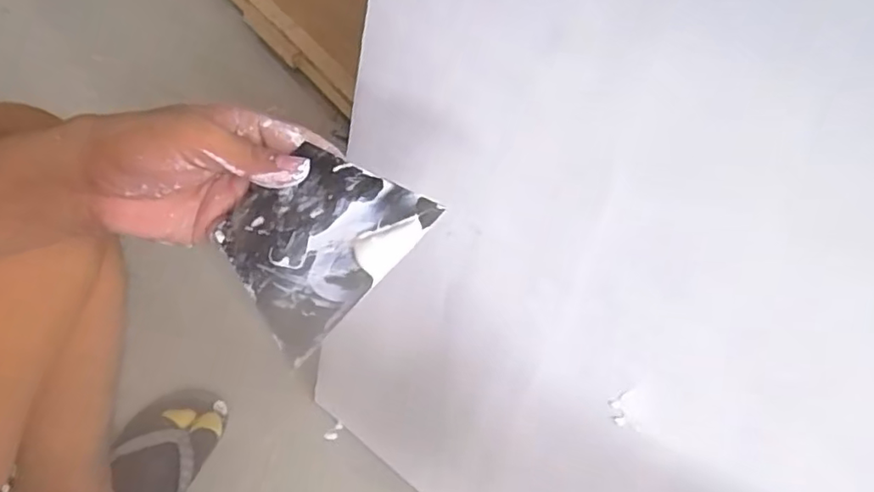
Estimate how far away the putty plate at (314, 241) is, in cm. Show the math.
Edges: (437, 202), (287, 357)
Real size ≈ 11.7 cm
Size in pixels = √((437 − 287)² + (357 − 202)²) = 216 px
Focal length ≈ 600 px
Depth = focal length × real size / size in pixels = 600 × 11.7 / 216 = 32.5 cm
